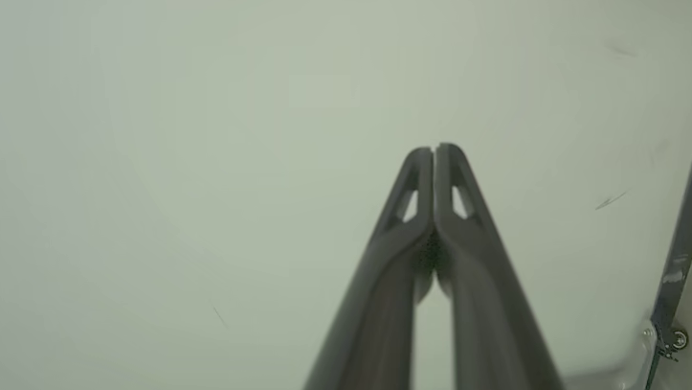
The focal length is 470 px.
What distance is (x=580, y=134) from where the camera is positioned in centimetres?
60.8

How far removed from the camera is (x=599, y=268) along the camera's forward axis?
77.9 cm

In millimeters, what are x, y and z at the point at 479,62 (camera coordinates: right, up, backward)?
(160, 159, -545)

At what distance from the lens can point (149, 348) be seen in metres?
0.889

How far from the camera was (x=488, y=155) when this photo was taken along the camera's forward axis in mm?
633

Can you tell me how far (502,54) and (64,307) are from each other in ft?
2.508

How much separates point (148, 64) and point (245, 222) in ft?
0.839

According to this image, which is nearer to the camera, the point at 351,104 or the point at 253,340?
the point at 351,104

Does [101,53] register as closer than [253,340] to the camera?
Yes

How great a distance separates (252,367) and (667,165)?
2.588 ft

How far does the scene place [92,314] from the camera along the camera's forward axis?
0.832 meters

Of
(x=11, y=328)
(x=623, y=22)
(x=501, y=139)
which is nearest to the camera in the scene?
(x=623, y=22)

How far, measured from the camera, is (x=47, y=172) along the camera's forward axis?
0.651 metres

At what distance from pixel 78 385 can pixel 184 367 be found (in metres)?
0.202

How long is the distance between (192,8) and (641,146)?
0.607m

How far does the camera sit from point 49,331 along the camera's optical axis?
85.8 cm

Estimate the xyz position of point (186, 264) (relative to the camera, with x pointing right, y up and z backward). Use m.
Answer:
(-0.237, -0.102, -0.762)

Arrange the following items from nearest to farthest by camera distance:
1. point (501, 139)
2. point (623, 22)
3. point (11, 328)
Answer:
point (623, 22) < point (501, 139) < point (11, 328)

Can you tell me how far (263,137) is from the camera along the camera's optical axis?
61.7 cm

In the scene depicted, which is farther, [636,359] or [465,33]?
[636,359]

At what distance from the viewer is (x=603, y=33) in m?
0.515

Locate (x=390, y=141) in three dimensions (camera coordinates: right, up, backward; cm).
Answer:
(5.8, 7.1, -62.0)

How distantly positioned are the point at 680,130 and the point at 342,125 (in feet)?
1.545
